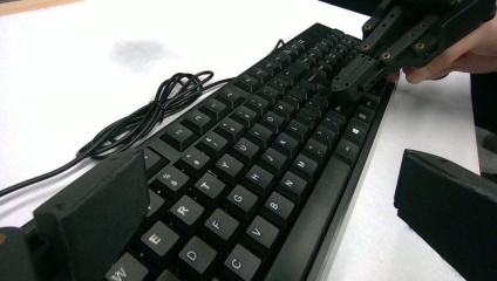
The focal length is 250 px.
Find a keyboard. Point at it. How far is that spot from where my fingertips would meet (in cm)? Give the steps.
Where the fingertips would meet: at (271, 154), depth ~ 11.2 cm
Keyboard: at (256, 159), depth ~ 16.6 cm
Ahead = object depth - fingertip depth = 16.6 - 11.2 = 5.4 cm
Right of the fingertips ~ -0.5 cm
Down from the fingertips ~ 0.6 cm
Distance = sqrt(ahead**2 + right**2 + down**2) = sqrt(5.4**2 + (-0.5)**2 + 0.6**2) = 5.5 cm
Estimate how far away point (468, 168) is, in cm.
21.5
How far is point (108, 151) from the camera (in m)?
0.169
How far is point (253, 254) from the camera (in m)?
0.122
